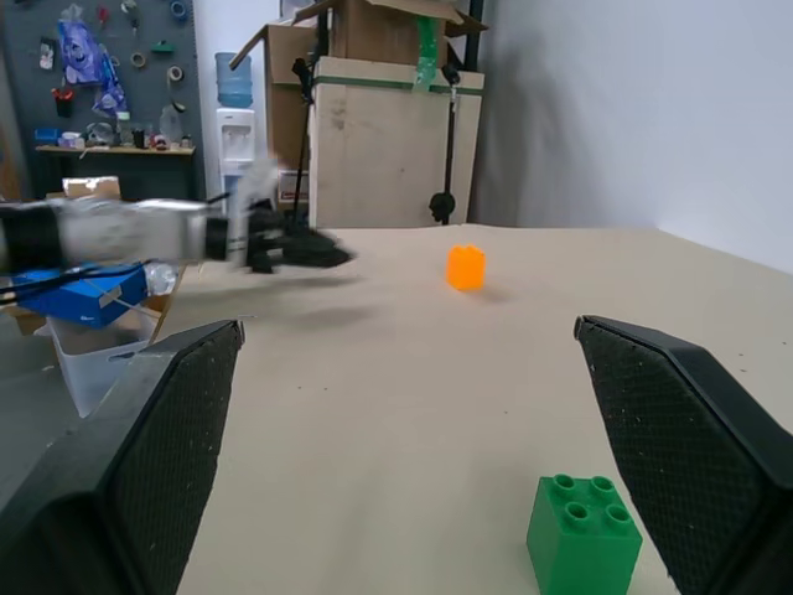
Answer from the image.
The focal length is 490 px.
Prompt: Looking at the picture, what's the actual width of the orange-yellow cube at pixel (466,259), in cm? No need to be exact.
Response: approximately 4 cm

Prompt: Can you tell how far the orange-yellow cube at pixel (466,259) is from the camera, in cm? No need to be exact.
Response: approximately 51 cm

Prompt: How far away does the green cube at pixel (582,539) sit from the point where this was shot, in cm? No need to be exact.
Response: approximately 18 cm

